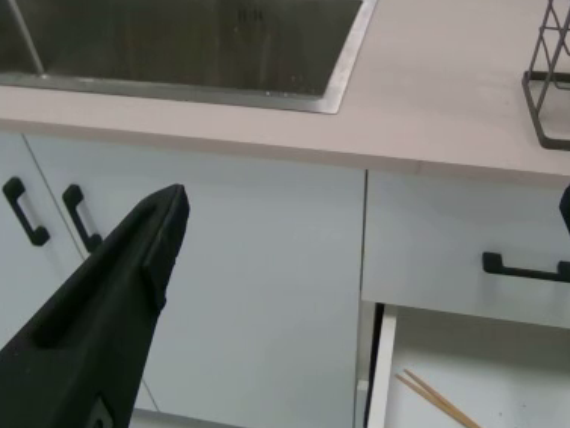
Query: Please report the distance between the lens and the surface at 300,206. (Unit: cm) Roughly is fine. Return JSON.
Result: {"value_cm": 53}
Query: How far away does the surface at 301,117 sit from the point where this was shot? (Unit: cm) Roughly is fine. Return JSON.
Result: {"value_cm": 51}
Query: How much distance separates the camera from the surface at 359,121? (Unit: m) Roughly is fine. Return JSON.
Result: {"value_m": 0.50}
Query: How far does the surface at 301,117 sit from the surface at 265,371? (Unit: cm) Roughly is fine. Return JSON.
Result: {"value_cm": 43}
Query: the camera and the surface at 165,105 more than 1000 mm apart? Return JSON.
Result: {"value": false}
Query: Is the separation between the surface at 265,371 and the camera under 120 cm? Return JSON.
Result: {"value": true}
